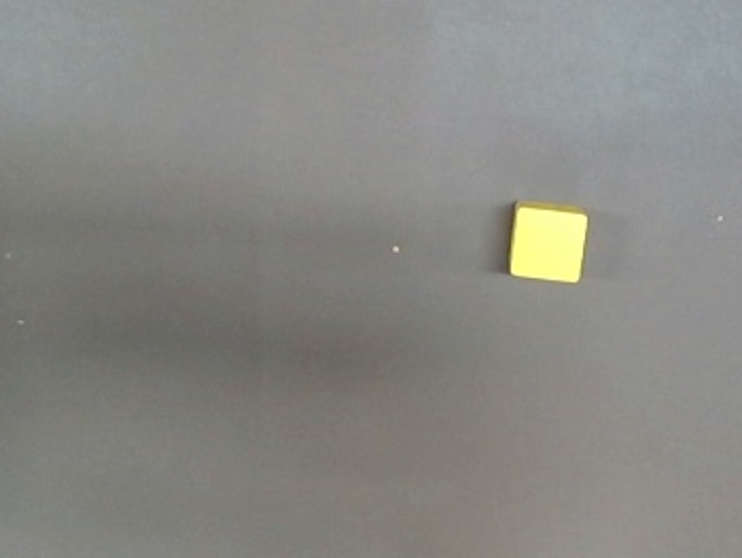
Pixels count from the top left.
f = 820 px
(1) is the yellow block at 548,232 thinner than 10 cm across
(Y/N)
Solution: Y.
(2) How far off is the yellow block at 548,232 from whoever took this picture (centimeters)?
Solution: 58.6 cm.
